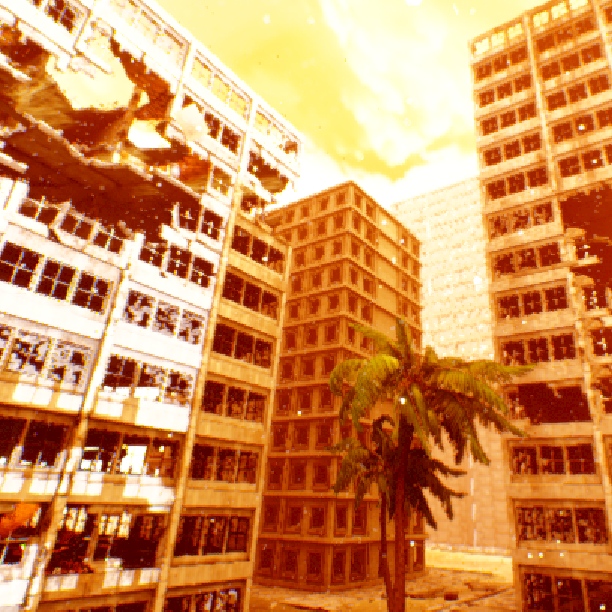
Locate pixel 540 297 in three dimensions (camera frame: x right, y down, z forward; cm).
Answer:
(1447, -55, 2784)

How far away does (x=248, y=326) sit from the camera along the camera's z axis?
91.4 ft

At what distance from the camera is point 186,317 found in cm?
2809

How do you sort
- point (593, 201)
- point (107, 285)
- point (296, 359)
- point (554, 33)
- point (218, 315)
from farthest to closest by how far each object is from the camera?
point (296, 359)
point (554, 33)
point (593, 201)
point (218, 315)
point (107, 285)

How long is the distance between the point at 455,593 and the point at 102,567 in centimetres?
2315

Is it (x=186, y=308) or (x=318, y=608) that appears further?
(x=318, y=608)

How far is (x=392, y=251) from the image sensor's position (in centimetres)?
5476

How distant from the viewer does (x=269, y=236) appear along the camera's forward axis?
30.5 metres

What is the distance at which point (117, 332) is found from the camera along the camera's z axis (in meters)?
22.1

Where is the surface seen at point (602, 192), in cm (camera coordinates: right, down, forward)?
(1961, -749, 2881)

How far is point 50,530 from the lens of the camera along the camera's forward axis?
19.0 metres

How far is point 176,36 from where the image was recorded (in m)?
27.4

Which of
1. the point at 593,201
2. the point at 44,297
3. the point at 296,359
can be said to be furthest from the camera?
the point at 296,359

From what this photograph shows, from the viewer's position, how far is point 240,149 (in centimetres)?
2990

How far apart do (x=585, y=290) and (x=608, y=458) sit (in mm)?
16451

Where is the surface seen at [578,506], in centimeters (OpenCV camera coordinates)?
(1375, 998, 2348)

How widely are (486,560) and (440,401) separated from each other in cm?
4612

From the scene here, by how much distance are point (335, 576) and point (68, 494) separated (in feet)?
83.0

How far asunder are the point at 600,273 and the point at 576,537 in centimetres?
1885

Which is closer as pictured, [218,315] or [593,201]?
[218,315]

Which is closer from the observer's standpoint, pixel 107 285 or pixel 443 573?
pixel 107 285

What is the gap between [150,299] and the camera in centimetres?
2553

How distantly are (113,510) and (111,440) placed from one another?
448 inches
